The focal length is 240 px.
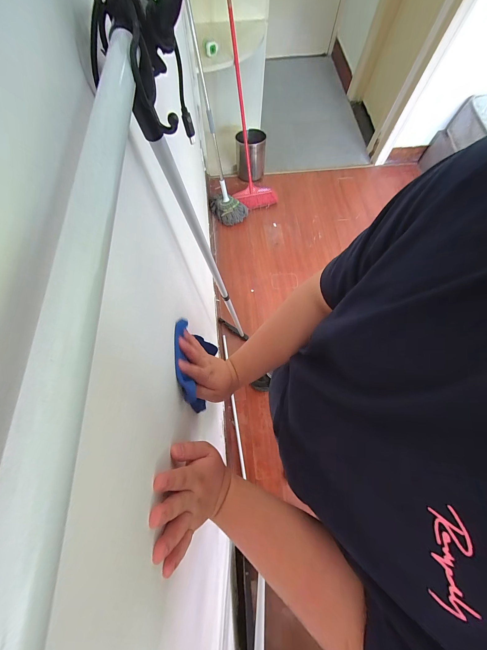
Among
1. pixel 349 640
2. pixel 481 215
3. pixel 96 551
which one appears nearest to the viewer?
pixel 481 215

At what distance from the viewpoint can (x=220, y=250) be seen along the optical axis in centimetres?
167.7

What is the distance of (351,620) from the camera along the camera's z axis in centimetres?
23.9

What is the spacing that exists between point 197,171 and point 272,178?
2.057 ft

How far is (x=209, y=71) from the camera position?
140.7 cm

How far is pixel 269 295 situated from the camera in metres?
1.599

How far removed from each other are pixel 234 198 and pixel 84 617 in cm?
191.6

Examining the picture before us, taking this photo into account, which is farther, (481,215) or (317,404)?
(317,404)

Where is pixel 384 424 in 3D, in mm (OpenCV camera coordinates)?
(128, 90, 222)

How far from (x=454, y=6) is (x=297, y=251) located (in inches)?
49.91

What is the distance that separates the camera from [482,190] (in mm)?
196

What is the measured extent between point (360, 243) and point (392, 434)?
0.738ft

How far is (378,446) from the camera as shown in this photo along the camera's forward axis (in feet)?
0.721

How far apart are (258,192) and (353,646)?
6.539 ft

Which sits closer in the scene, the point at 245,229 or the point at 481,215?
the point at 481,215

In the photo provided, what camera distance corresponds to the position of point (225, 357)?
4.597 ft

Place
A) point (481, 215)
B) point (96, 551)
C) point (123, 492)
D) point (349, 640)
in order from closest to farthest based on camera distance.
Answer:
point (481, 215) < point (349, 640) < point (96, 551) < point (123, 492)

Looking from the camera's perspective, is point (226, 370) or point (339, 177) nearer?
point (226, 370)

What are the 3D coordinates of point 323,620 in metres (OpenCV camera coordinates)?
(0.084, 0.307, 0.250)

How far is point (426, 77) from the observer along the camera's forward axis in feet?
4.605

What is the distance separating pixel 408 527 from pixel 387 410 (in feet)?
0.276

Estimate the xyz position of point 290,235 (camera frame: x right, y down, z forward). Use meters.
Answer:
(0.336, -0.624, 1.735)

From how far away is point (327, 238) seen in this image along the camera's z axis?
173.1 centimetres
